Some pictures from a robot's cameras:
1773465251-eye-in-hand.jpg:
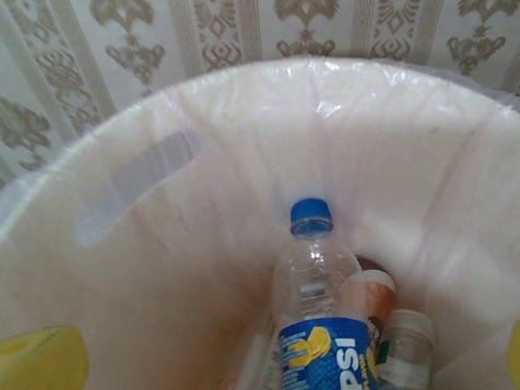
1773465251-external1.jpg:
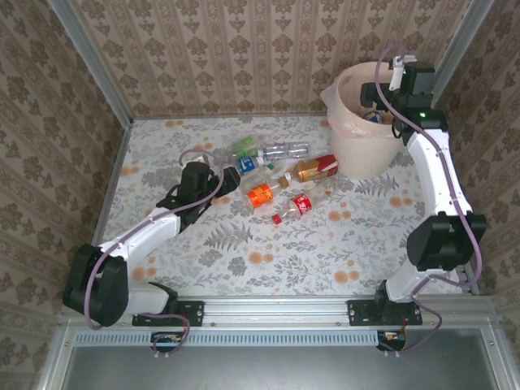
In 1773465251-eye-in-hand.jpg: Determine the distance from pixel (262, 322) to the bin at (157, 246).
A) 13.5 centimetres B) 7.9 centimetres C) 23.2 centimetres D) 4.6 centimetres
A) 13.5 centimetres
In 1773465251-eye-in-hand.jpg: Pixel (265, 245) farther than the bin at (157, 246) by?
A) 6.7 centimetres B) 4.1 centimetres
A) 6.7 centimetres
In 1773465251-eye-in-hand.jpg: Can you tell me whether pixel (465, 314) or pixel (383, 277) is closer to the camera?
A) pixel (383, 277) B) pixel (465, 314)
B) pixel (465, 314)
